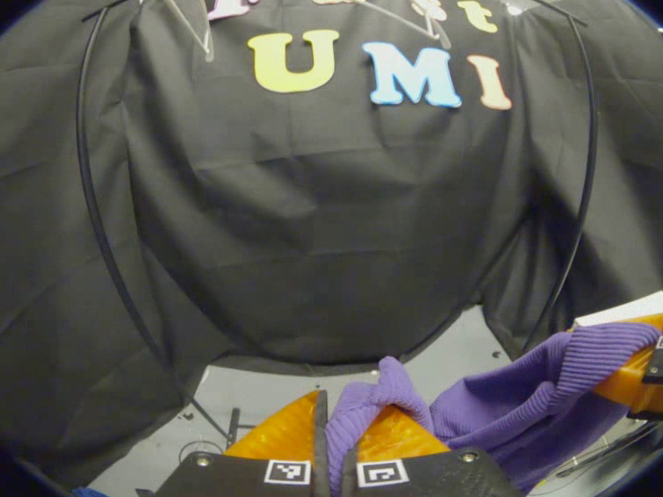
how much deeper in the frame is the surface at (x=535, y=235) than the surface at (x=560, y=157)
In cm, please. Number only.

15.5

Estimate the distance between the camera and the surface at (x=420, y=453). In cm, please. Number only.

7.2

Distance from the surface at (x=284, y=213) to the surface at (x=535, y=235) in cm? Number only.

89.0

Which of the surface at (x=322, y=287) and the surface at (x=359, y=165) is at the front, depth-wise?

surface at (x=359, y=165)

